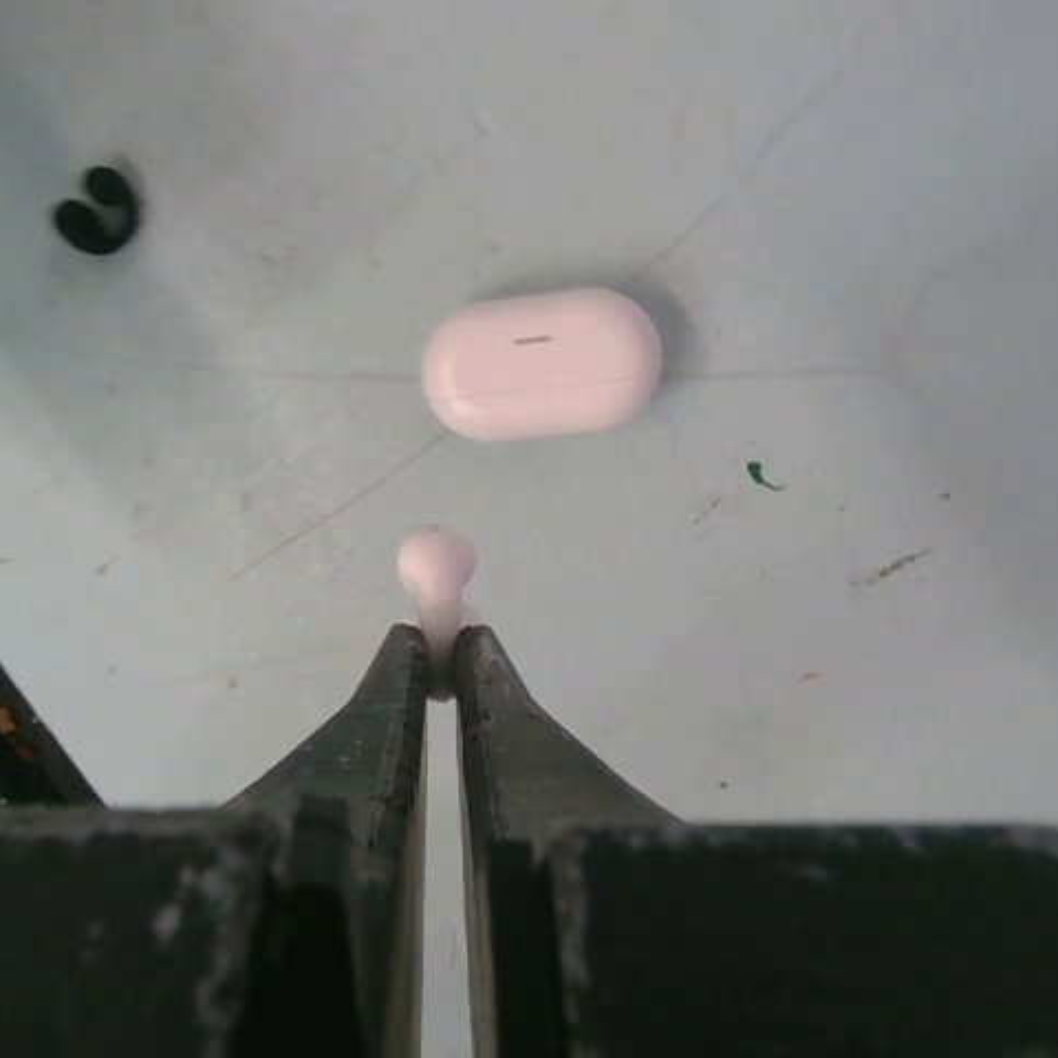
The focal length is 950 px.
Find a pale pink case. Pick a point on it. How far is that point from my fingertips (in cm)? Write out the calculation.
Where the fingertips would meet: pixel (441, 645), depth ≈ 14.9 cm
Pale pink case: pixel (538, 362), depth ≈ 26.0 cm
Ahead = object depth − fingertip depth = 26.0 − 14.9 = 11.1 cm
Right of the fingertips ≈ 2.6 cm
Down from the fingertips ≈ -6.4 cm
Distance = √(ahead² + right² + down²) = √(11.1² + 2.6² + (-6.4)²) = 13.1 cm
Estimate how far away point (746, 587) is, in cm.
28.6
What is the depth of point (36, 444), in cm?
32.0
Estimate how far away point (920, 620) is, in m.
0.279
